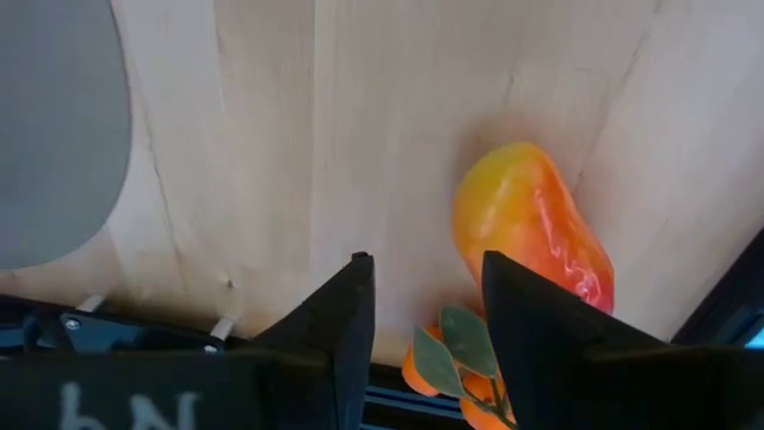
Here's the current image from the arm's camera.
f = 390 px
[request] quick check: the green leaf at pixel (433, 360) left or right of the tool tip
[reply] right
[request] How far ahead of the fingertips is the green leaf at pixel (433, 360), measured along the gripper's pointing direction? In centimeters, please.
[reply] 8.8 cm
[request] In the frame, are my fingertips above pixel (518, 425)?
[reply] yes
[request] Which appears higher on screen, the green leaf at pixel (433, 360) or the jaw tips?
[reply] the jaw tips
